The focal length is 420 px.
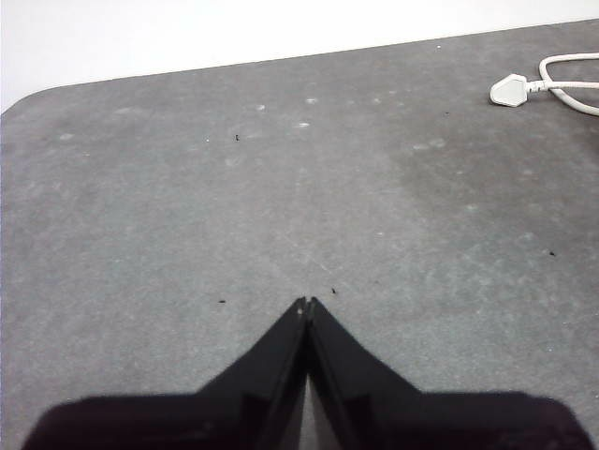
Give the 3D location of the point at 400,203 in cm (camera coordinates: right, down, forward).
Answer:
(7.6, -1.8, 34.7)

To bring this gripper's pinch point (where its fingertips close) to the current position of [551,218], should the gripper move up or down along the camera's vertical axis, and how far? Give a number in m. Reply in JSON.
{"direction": "up", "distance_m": 0.035}

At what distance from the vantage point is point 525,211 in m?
0.324

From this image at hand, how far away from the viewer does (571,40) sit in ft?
2.066

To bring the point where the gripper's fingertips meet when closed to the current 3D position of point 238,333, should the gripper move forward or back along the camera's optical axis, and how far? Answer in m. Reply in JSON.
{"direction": "forward", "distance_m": 0.134}

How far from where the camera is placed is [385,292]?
0.893 feet

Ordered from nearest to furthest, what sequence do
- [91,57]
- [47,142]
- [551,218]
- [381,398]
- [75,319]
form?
[381,398] < [75,319] < [551,218] < [47,142] < [91,57]

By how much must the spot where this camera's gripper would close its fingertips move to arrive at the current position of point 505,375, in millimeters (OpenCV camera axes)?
(102, 47, 97)

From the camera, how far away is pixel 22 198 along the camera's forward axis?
16.22 inches

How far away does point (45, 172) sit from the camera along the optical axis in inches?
17.78

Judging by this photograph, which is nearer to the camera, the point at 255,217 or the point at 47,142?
the point at 255,217

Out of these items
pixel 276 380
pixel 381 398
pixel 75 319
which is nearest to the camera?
pixel 381 398

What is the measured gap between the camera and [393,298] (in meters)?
0.268

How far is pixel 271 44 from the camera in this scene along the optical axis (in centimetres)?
68.0

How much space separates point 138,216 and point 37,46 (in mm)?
452

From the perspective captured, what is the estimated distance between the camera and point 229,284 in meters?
0.291

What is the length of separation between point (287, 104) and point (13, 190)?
315 millimetres

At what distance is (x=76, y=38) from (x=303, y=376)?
0.703m

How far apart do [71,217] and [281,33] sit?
451 millimetres

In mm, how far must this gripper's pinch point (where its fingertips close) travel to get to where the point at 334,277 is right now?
165

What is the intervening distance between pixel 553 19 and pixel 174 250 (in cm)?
74.2

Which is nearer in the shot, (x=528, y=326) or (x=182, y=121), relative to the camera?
(x=528, y=326)

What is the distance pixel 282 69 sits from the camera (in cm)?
64.8

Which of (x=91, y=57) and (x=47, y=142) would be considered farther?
(x=91, y=57)

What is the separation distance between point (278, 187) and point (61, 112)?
15.47 inches

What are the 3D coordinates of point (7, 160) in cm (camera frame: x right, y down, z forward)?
(-33.9, -7.4, 48.4)

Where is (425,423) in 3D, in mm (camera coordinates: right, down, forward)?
(15, 24, 53)
